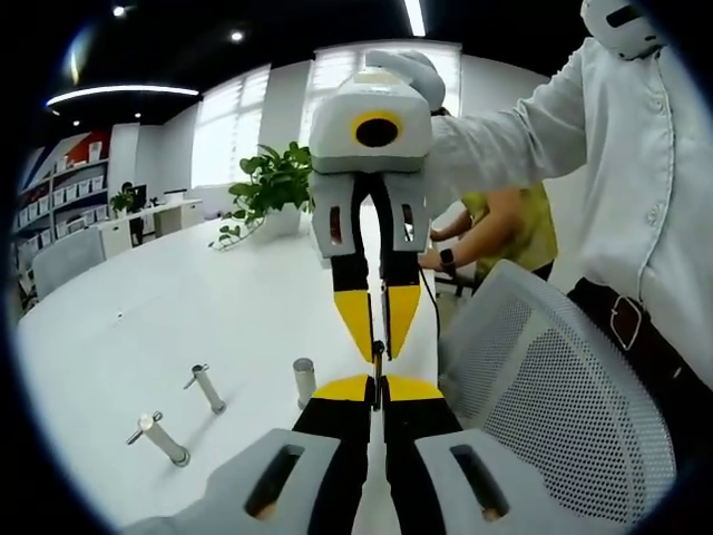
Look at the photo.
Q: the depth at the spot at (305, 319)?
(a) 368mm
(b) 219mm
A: a
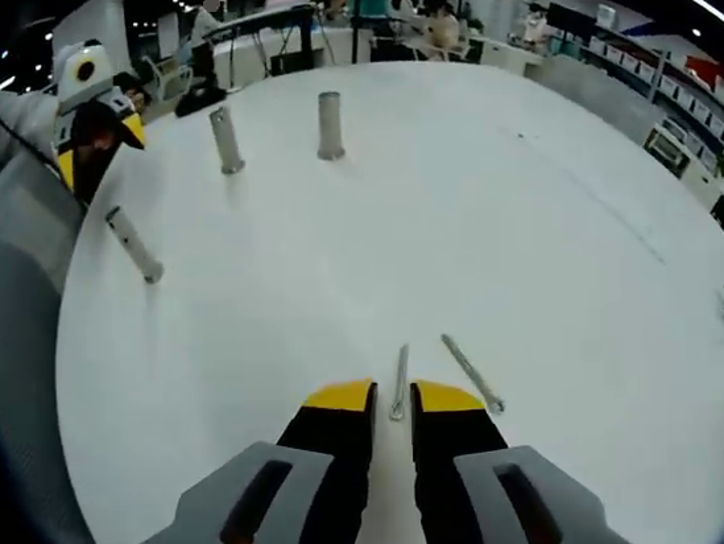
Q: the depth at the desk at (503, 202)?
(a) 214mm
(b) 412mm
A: a
